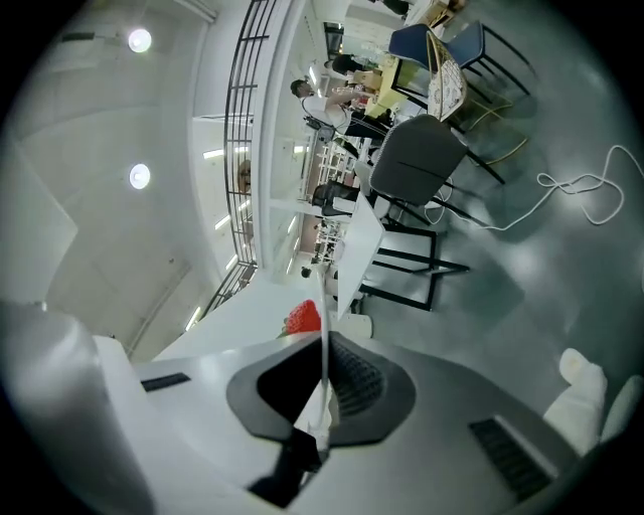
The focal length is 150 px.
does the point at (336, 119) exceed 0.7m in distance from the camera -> Yes.
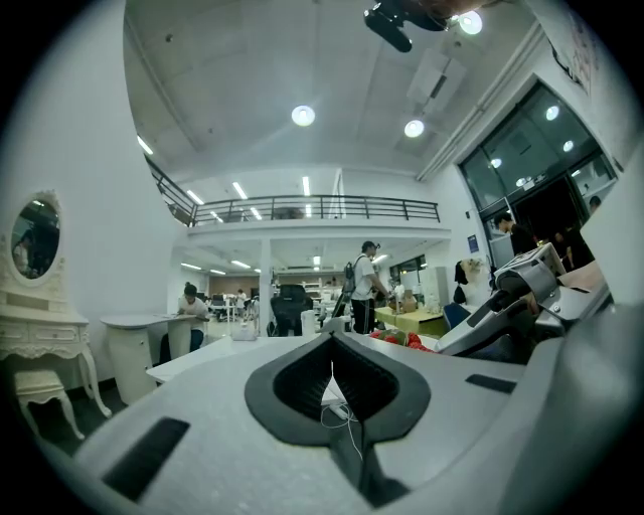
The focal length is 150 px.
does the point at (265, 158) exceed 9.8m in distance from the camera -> No.
